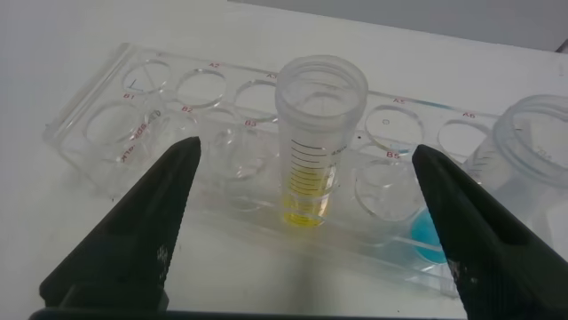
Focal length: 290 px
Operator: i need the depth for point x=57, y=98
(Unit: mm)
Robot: 259 mm
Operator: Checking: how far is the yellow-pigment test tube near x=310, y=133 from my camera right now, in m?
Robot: 0.097 m
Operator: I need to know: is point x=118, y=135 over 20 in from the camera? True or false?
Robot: false
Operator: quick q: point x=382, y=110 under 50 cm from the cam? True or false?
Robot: true
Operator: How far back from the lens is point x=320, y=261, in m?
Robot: 0.181 m
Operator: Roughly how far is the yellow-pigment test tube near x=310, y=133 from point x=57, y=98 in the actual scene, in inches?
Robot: 10.7 in
